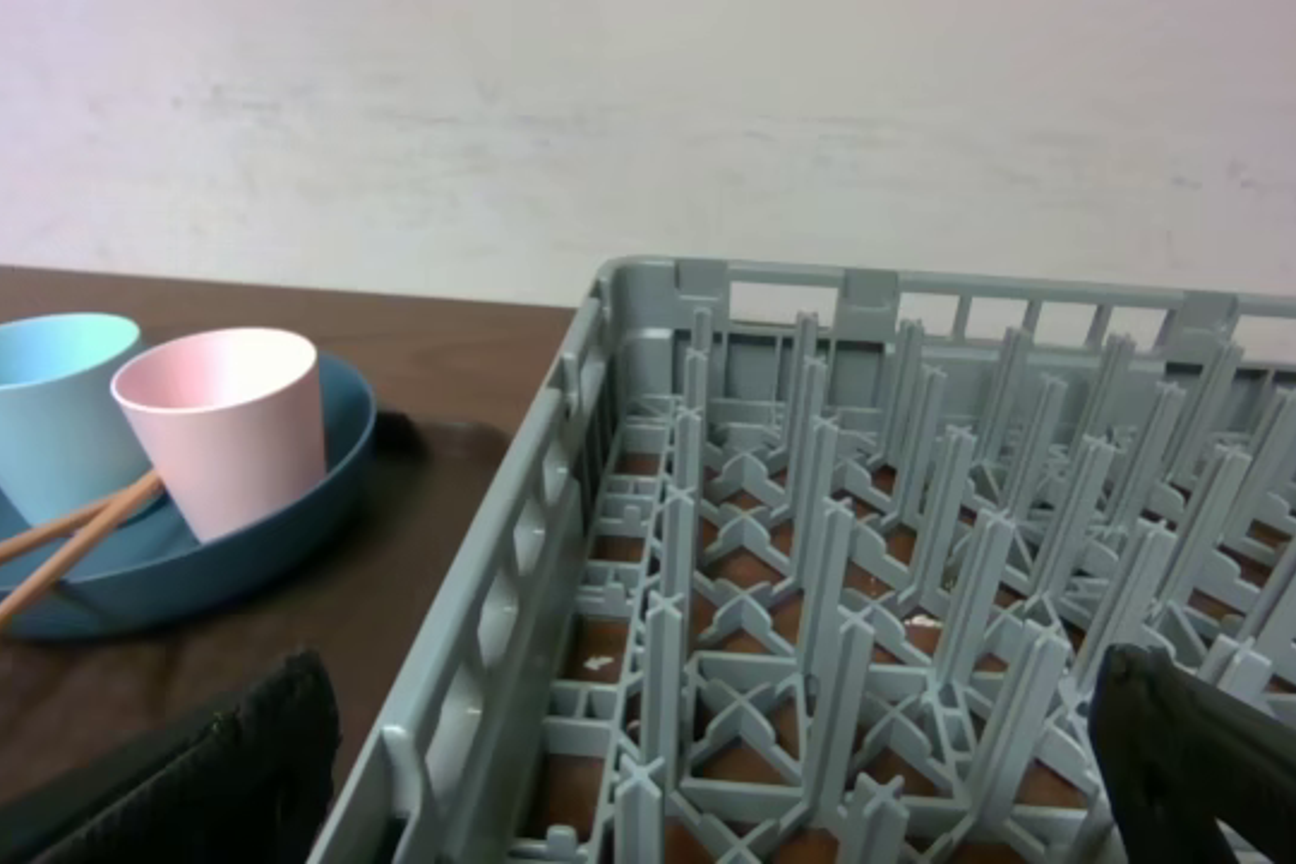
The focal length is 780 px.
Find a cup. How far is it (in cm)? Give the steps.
Pixel: (258, 435)
Edges: (152, 460), (317, 378)
Size in the image = √((317 - 152)² + (460 - 378)²) = 184 px
Physical size ≈ 7.2 cm
Depth = focal length × physical size / size in the image = 780 × 7.2 / 184 = 30.5 cm
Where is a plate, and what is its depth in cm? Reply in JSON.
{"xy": [152, 577], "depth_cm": 28.3}
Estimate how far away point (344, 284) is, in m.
0.64
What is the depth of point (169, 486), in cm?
32.7
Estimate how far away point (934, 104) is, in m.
0.53
